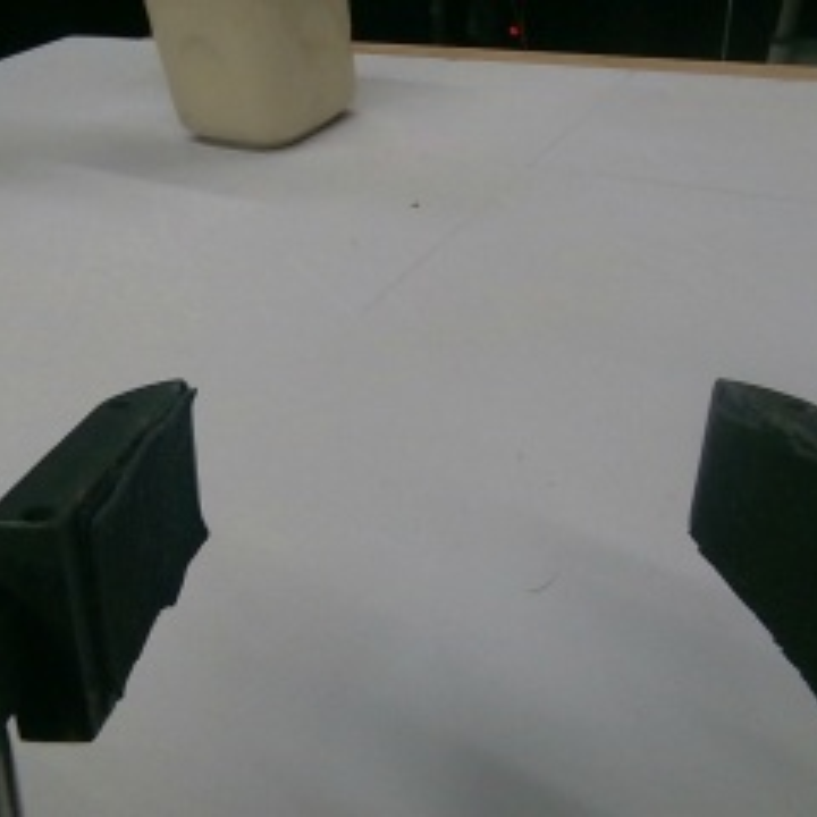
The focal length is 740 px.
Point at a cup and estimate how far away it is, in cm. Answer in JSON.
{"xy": [250, 62], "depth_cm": 34.7}
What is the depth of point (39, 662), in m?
0.069
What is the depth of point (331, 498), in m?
0.185
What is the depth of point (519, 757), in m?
0.133
